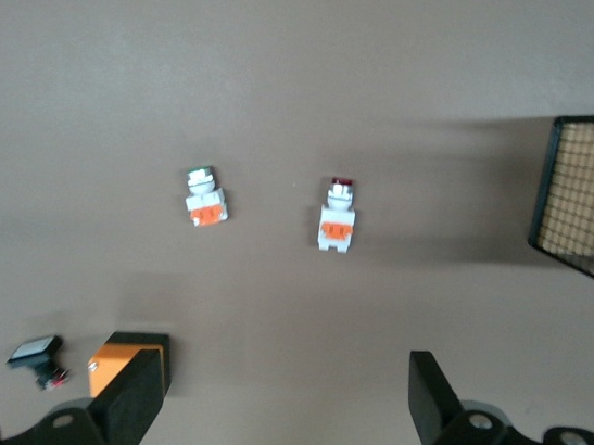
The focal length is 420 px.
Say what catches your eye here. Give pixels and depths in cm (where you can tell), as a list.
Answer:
- orange box (113, 369)
- dark-red-capped white-and-orange button (337, 216): 47.1 cm
- silvery-capped white-and-orange button (205, 195): 46.6 cm
- brown table (395, 47): 45.3 cm

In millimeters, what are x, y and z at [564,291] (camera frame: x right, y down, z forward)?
(341, 88, 523)

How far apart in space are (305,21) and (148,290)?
36.3cm

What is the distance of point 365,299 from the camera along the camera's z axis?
1.722 feet

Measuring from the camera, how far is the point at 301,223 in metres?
0.502

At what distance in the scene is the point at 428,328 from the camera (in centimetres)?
53.5

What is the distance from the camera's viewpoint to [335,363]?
1.790 ft

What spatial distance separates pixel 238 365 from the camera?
0.546 meters

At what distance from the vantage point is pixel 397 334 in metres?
0.536

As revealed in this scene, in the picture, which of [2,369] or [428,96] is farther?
[2,369]

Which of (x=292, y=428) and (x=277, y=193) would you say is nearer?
(x=277, y=193)

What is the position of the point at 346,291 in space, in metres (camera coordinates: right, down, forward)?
(0.062, 0.085, 0.522)

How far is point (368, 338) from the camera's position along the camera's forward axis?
53.7cm

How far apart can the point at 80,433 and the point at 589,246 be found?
0.466 m

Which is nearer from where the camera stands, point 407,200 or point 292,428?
point 407,200

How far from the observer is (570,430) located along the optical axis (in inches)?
3.80

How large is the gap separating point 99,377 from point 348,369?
29.7cm

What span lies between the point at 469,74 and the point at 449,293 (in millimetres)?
263
